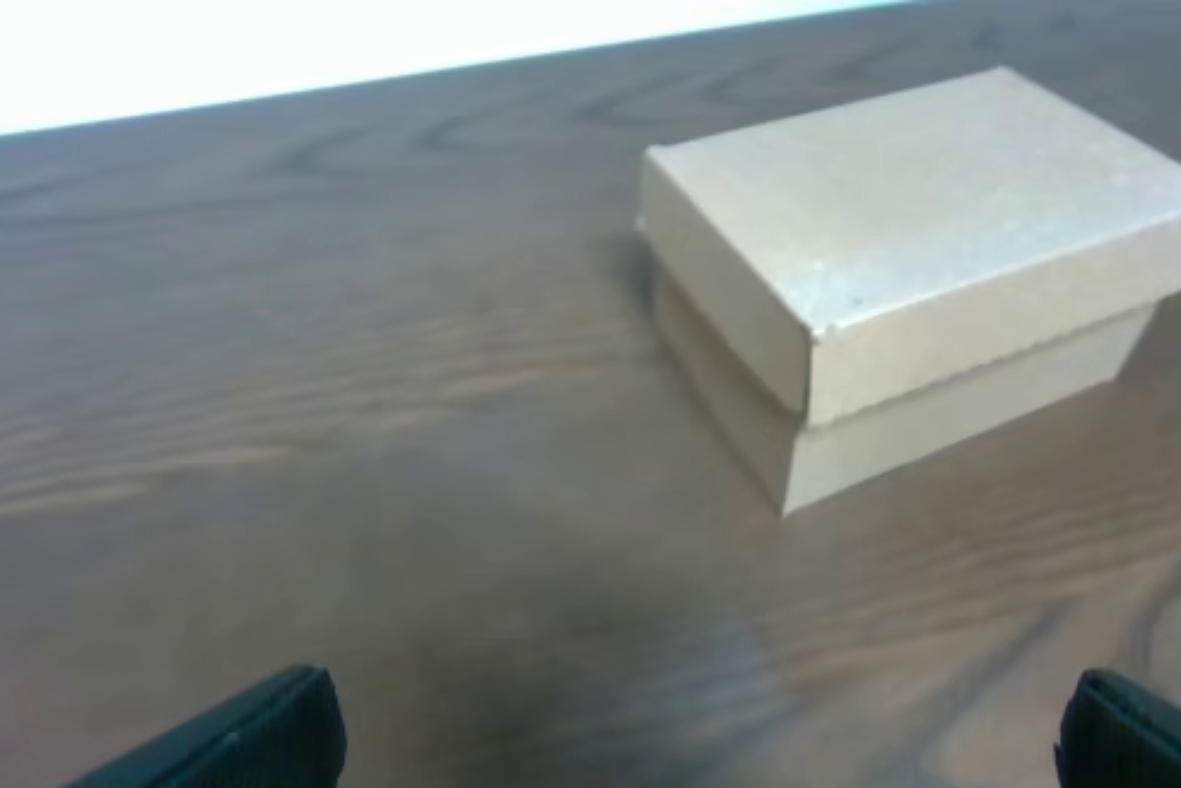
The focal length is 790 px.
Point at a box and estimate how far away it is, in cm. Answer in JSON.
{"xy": [912, 237], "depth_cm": 28.3}
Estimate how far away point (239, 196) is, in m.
0.476
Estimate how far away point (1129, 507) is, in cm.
33.7
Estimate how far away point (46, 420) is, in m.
0.360
